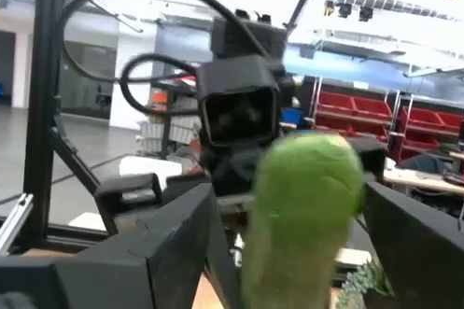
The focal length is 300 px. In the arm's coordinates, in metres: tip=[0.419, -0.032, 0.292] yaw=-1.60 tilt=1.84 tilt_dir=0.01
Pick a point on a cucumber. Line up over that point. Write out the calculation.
Cucumber: pixel (309, 177)
Spot straight below the gripper: (274, 271)
Error right in the image ≈ 0.004 m
Error up in the image ≈ -0.016 m, ignoring height (the point only appears above the landing spot because of the viewpoint)
Image right, in the arm's axes = (cos(yaw), sin(yaw)) = (cos(-1.60), sin(-1.60)) = (-0.029, -1.000)
Image up, in the arm's axes = (-sin(yaw), cos(yaw)) = (1.000, -0.029)
Move = error right × image right + error up × image up = 0.004 × (-0.029, -1.000) + (-0.016) × (1.000, -0.029) = (-0.016, -0.004) m
New position = tip + move = (0.419, -0.032) + (-0.016, -0.004) = (0.403, -0.036) m
Length of the move = √((-0.016)² + (-0.004)²) = 0.016 m
Lined up already (within 0.02 m)? 0.016 < 0.02, so yes
